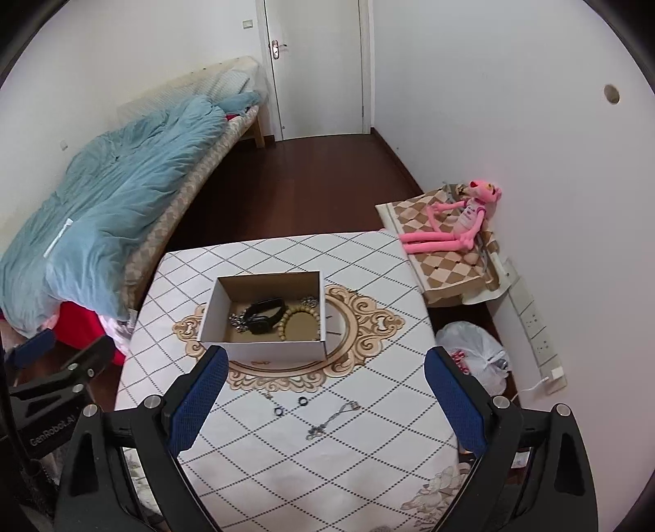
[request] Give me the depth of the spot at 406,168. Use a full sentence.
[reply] The camera sees the spot at 406,168 at a depth of 150.9cm.
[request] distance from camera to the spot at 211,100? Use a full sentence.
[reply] The spot at 211,100 is at a depth of 127.2cm.
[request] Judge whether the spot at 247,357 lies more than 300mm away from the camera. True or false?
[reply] True.
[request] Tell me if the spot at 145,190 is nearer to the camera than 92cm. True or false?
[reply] True.
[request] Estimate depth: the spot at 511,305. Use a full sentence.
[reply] In this image, the depth of the spot at 511,305 is roughly 64.8cm.
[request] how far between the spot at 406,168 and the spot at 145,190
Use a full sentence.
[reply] The spot at 406,168 and the spot at 145,190 sit about 149.5cm from each other.
